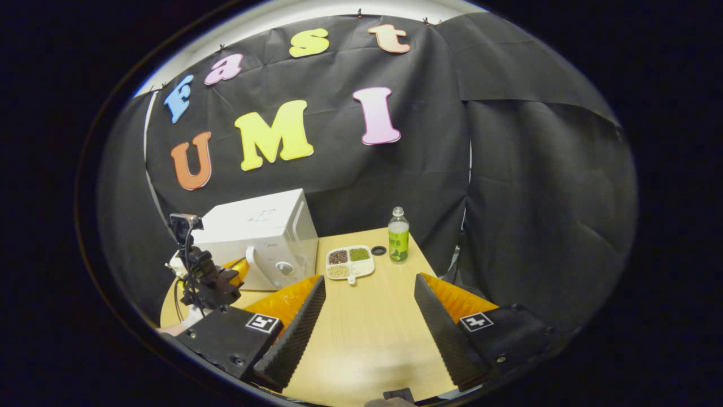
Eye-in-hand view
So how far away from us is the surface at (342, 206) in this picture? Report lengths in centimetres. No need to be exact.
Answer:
It's about 87 centimetres away.
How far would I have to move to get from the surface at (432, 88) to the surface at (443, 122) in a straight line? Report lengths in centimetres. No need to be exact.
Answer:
Approximately 21 centimetres.
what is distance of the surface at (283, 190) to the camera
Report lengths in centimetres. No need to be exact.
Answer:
About 80 centimetres.
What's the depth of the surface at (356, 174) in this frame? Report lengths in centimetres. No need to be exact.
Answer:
About 81 centimetres.
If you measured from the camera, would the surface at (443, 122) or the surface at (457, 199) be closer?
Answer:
The surface at (443, 122) is closer.
